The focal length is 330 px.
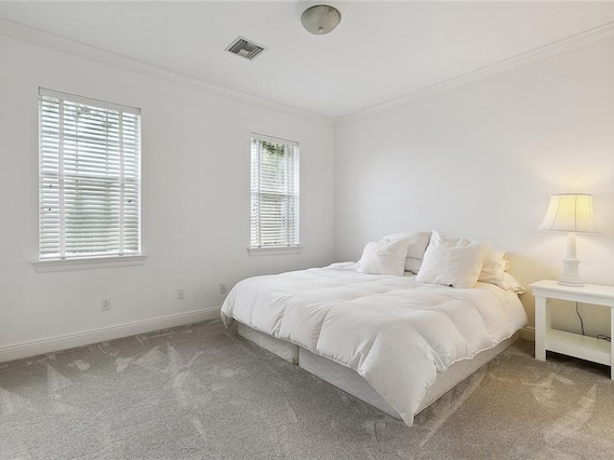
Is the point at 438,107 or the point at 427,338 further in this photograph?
the point at 438,107

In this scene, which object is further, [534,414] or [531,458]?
[534,414]

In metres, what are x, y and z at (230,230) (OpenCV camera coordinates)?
(-0.91, 0.01, 3.88)

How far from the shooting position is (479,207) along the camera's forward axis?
11.6 feet

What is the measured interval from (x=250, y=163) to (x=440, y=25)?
2.39m

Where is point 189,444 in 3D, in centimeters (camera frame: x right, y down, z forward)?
(-59, 107, 162)

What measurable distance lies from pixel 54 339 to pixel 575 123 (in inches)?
190

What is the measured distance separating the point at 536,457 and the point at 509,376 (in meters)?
0.91

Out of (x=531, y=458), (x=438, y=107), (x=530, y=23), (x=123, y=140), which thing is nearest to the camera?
(x=531, y=458)

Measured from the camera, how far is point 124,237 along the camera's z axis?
123 inches

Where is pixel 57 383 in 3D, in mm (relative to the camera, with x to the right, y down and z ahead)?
(-1700, 1050, 2193)

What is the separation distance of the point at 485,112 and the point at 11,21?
4.27 metres

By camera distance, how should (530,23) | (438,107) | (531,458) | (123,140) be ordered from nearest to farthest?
(531,458), (530,23), (123,140), (438,107)

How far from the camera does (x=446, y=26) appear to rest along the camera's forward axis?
264 centimetres

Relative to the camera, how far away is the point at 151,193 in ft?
10.7

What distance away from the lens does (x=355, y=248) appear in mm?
4746

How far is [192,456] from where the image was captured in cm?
154

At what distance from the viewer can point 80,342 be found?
2.84m

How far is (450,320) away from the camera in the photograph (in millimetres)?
2089

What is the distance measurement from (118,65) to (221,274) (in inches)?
91.9

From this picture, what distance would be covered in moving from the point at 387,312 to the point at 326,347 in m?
0.43

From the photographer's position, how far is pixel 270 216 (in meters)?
4.32

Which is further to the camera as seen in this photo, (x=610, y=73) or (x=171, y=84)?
(x=171, y=84)
